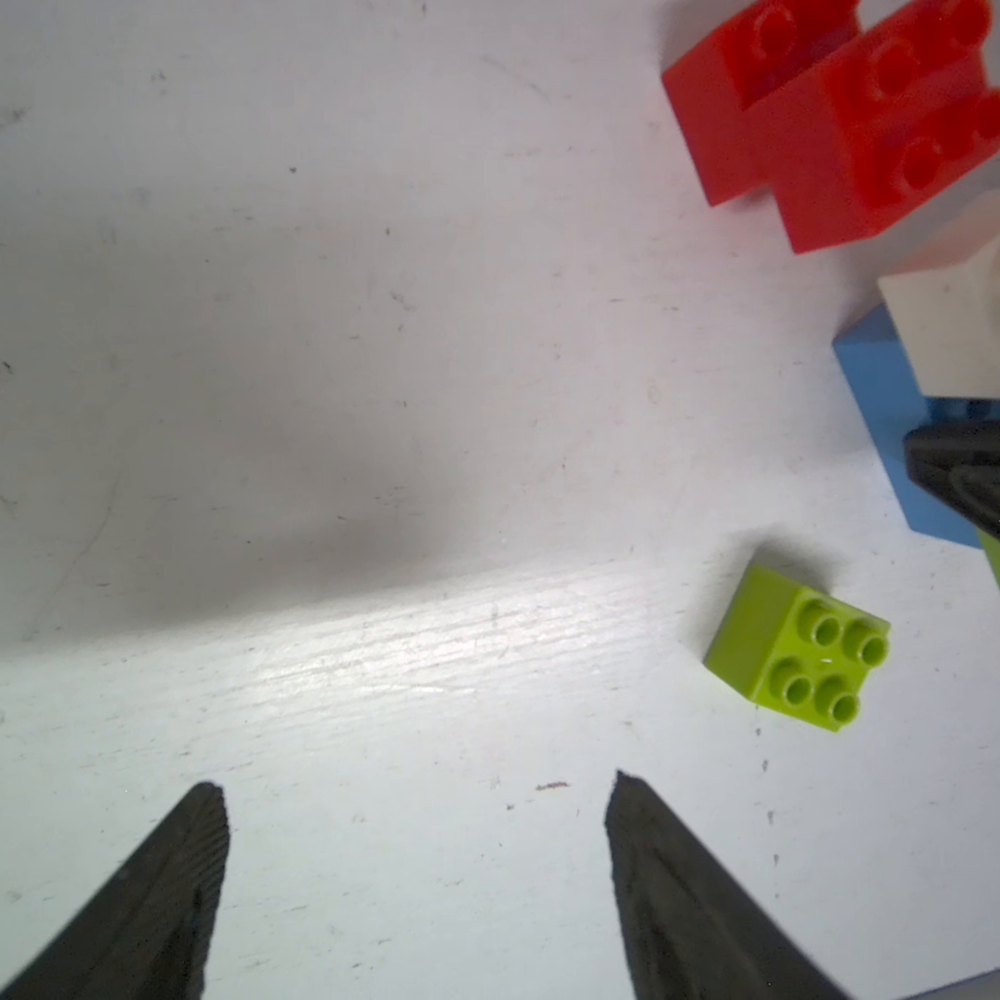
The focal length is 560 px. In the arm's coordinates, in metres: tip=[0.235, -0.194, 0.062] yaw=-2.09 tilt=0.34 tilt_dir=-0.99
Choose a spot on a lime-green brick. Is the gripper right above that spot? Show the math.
Lime-green brick: at (800, 647)
Going straight down, the gripper lands at: (391, 662)
Error right in the picture ≈ 0.106 m
Error up in the picture ≈ 0.003 m
Picture right, in the arm's axes = (cos(yaw), sin(yaw)) = (cos(-2.09), sin(-2.09)) = (-0.496, -0.868)
Picture up, in the arm's axes = (-sin(yaw), cos(yaw)) = (0.868, -0.496)
Move = error right × picture right + error up × picture up = 0.106 × (-0.496, -0.868) + 0.003 × (0.868, -0.496) = (-0.050, -0.093) m
New position = tip + move = (0.235, -0.194) + (-0.050, -0.093) = (0.185, -0.287) m
Length of the move = √((-0.050)² + (-0.093)²) = 0.106 m
Lined up (within 0.02 m)? 0.106 ≥ 0.02, so no
